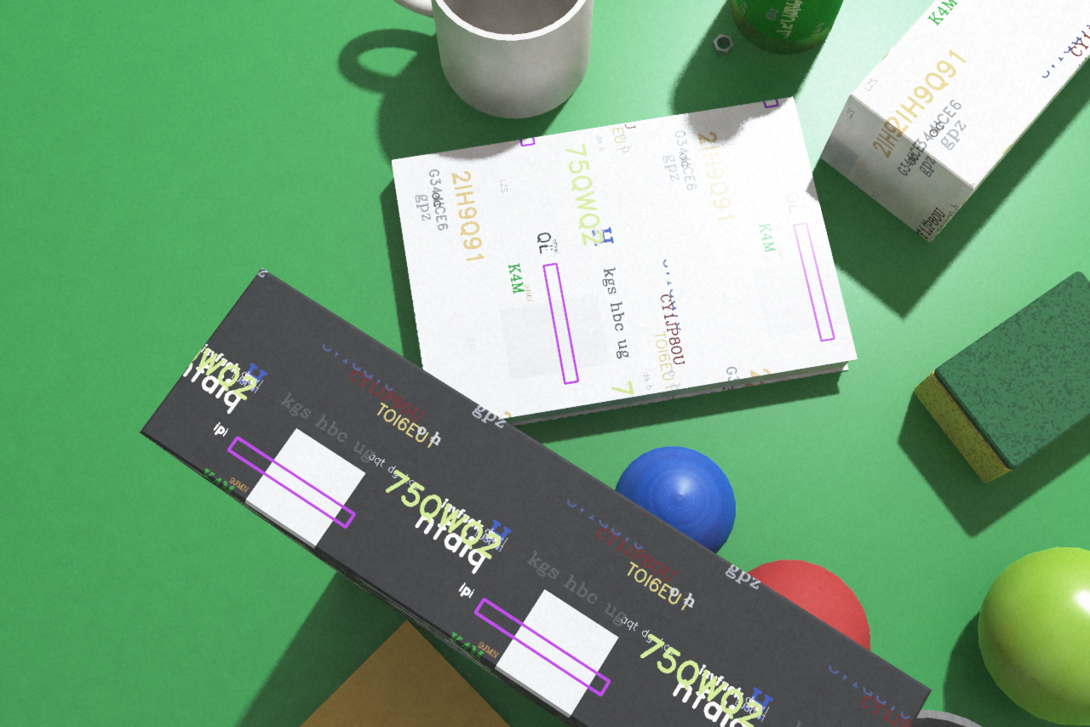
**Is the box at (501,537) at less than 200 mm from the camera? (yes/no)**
No.

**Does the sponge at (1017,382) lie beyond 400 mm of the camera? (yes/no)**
Yes.

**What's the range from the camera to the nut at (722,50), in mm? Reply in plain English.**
The depth is 682 mm.

